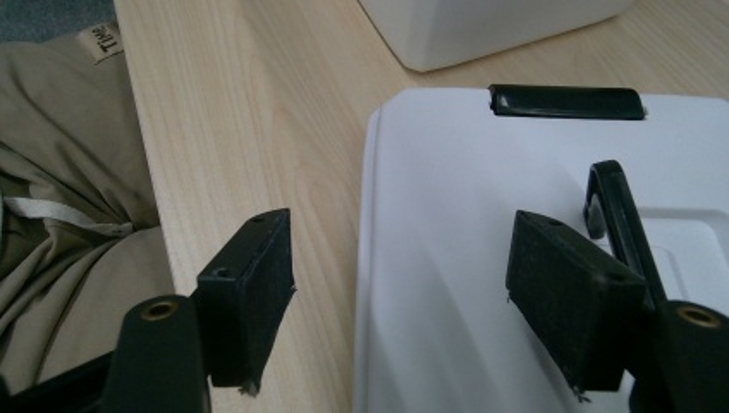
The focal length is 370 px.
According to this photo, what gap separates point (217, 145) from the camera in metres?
0.190

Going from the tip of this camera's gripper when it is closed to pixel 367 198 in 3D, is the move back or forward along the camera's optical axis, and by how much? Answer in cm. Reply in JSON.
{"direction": "forward", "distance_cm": 4.7}

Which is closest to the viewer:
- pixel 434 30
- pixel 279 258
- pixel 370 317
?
pixel 279 258

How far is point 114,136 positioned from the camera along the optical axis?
1.020 feet

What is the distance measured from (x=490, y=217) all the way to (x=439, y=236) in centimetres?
2.2

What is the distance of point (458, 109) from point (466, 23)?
5.2 cm

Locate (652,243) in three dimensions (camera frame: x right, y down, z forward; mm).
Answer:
(114, 14, 145)

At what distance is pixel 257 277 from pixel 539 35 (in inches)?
8.63

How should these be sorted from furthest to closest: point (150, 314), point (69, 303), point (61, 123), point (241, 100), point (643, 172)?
1. point (61, 123)
2. point (69, 303)
3. point (241, 100)
4. point (643, 172)
5. point (150, 314)

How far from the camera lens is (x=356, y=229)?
6.77 inches

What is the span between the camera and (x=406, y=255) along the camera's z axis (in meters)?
0.137

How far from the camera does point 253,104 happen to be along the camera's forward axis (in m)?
0.201

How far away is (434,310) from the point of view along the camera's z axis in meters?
0.129

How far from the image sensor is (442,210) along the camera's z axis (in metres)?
0.145

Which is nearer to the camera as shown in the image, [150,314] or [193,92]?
[150,314]

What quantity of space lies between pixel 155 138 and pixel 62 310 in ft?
0.472

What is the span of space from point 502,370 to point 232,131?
16.3 centimetres

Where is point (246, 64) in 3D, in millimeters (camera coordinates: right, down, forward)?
(-67, -82, 213)

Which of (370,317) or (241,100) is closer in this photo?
(370,317)

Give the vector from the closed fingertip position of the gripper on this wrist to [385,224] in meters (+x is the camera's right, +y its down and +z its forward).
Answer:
(0.000, -0.002, 0.031)

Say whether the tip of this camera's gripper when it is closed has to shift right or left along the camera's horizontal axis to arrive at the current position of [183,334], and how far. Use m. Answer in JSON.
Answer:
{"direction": "left", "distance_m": 0.038}

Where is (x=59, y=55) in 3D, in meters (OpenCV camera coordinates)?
(-0.257, -0.128, 0.313)

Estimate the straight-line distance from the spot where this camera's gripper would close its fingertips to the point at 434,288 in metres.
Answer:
0.033

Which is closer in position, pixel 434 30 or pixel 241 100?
pixel 434 30

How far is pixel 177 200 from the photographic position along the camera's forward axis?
0.578ft

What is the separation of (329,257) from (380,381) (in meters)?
0.061

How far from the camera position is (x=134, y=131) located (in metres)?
0.315
